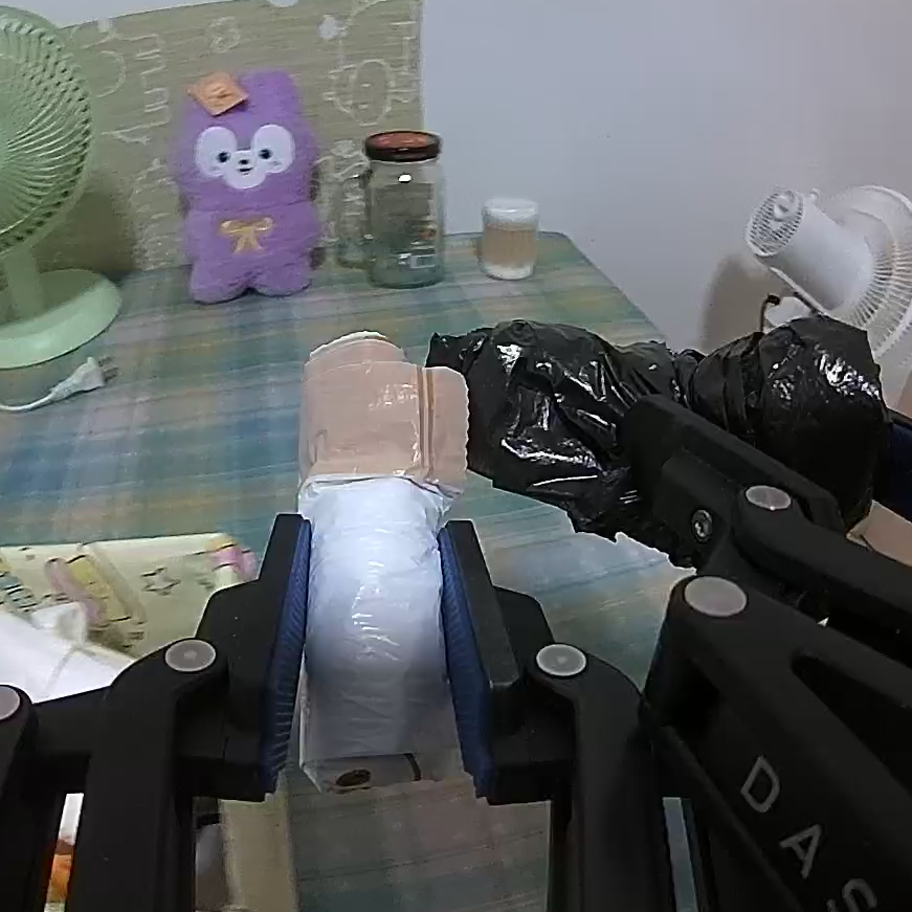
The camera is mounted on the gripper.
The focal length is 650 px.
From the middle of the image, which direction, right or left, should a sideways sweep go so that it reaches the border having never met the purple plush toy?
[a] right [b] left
a
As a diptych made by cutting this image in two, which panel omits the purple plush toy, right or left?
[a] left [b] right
b
